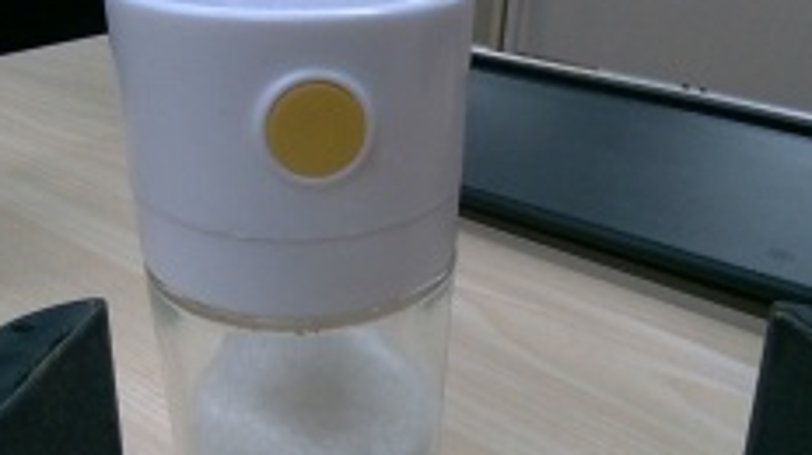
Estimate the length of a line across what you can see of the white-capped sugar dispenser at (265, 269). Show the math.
Real span ≈ 5.4 cm
Edges: (148, 269), (453, 269)
Span in the image = 453 - 148 = 305 px
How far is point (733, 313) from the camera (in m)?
0.28
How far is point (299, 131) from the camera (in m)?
0.11
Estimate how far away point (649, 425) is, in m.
0.23
